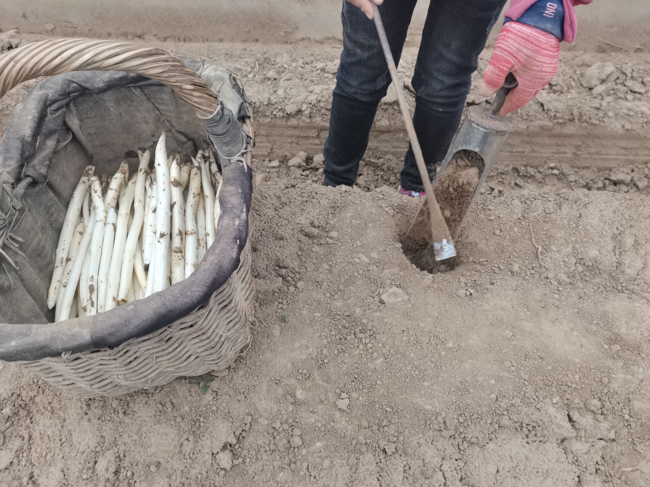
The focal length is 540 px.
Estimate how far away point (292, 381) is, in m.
0.82
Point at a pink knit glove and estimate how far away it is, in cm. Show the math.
Pixel: (522, 63)
Edge pixels: (500, 112), (539, 30)
Size in pixels = √((539 - 500)² + (112 - 30)²) = 91 px
Actual size ≈ 13.1 cm
Depth = focal length · actual size / size in pixels = 540 · 13.1 / 91 = 77.7 cm
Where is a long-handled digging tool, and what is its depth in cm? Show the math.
Pixel: (435, 212)
Edge pixels: (374, 5), (447, 256)
Size in pixels = √((447 - 374)² + (256 - 5)²) = 261 px
Actual size ≈ 38.8 cm
Depth = focal length · actual size / size in pixels = 540 · 38.8 / 261 = 80.3 cm
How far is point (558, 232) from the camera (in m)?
0.99
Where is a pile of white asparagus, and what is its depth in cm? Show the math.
Pixel: (134, 233)
Edge pixels: (47, 306), (215, 163)
Size in pixels = √((215 - 47)² + (306 - 163)²) = 221 px
Actual size ≈ 34.6 cm
Depth = focal length · actual size / size in pixels = 540 · 34.6 / 221 = 84.5 cm
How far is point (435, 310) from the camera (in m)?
0.87
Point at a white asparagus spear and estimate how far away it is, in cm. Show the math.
Pixel: (161, 217)
Edge pixels: (160, 290), (164, 130)
Size in pixels = √((164 - 160)² + (290 - 130)²) = 160 px
Actual size ≈ 24.7 cm
Depth = focal length · actual size / size in pixels = 540 · 24.7 / 160 = 83.4 cm
